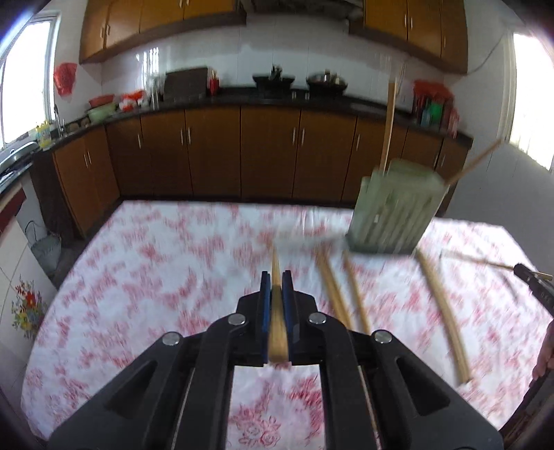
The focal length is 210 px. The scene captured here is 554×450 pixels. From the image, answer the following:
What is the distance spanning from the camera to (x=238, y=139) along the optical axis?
50.83 inches

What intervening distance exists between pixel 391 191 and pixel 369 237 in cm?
8.4

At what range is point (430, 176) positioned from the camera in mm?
273

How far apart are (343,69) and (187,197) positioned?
5.644ft

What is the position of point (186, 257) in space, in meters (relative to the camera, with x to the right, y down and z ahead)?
(-0.133, 0.047, 0.294)

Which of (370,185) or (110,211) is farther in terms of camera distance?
(110,211)

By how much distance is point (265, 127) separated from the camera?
1247mm

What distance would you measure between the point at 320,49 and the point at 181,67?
1226 mm

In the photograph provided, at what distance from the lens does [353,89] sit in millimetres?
1509

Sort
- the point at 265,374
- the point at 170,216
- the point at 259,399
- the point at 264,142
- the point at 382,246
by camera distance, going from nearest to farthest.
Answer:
the point at 259,399, the point at 265,374, the point at 382,246, the point at 170,216, the point at 264,142

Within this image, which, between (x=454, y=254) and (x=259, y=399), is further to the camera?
(x=454, y=254)

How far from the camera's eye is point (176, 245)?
312 millimetres

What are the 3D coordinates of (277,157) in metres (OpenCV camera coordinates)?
(0.009, -0.458, 1.370)

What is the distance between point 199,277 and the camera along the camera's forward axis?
10.57 inches

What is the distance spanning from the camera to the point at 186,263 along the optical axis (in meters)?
0.285

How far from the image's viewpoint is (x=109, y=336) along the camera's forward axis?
0.171 m

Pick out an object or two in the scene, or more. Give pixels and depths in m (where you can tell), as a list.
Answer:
- floral desk (166, 277): 0.261 m
- chopstick (277, 322)

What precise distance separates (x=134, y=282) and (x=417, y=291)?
1.365 ft
